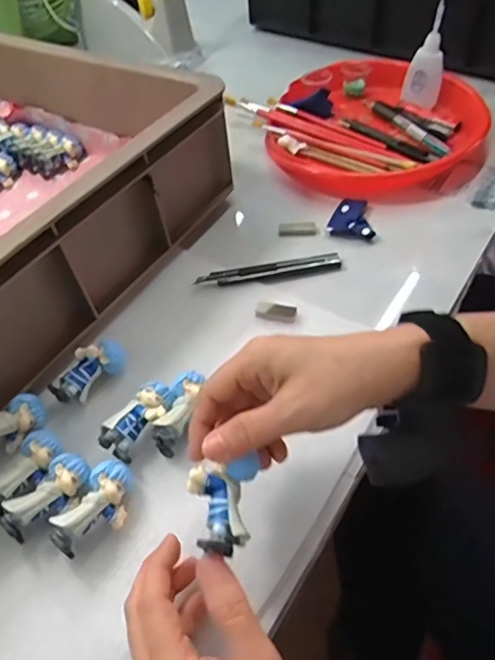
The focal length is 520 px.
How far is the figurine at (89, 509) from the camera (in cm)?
33.7
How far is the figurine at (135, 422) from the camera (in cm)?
37.6
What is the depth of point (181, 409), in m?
0.368
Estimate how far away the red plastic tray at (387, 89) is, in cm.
59.8
